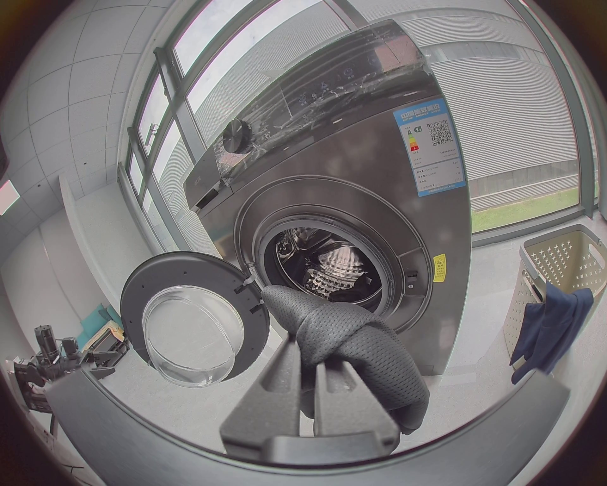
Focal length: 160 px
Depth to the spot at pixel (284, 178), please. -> 25.6 cm
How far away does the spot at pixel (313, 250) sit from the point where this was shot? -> 70.6 cm
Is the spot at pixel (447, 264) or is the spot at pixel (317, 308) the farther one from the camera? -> The spot at pixel (447, 264)
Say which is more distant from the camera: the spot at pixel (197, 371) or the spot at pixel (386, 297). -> The spot at pixel (197, 371)
